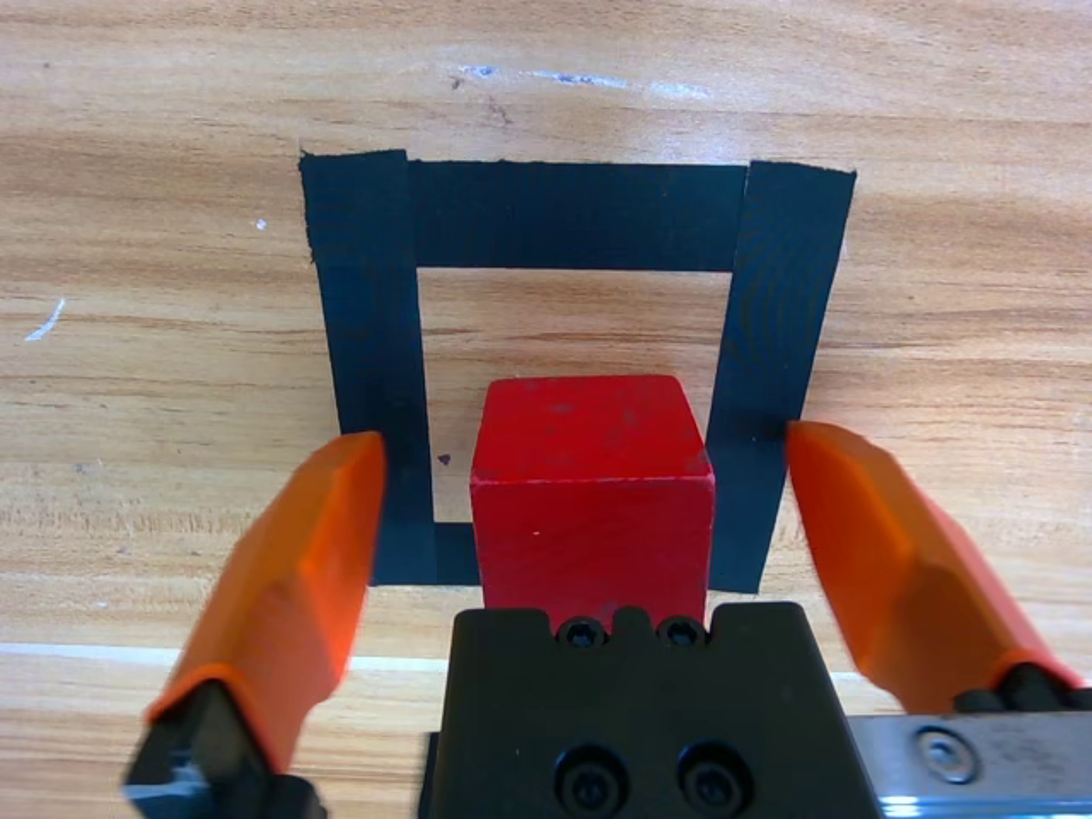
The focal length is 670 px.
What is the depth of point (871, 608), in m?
0.103
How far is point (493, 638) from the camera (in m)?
0.076
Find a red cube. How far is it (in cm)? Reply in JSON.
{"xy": [591, 488], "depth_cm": 10.6}
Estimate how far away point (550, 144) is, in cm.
12.1
